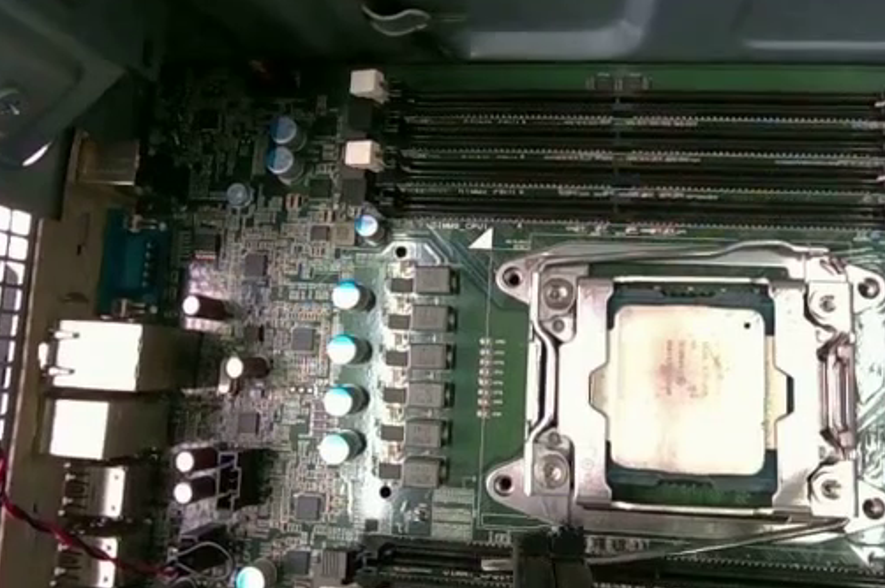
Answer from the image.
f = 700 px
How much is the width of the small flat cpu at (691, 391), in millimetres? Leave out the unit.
44
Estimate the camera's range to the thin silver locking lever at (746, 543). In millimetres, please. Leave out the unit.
176
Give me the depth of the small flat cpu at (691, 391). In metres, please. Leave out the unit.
0.177
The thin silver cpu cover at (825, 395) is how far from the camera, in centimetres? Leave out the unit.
17.5
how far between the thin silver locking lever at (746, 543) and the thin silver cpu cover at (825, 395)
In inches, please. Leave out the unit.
1.7
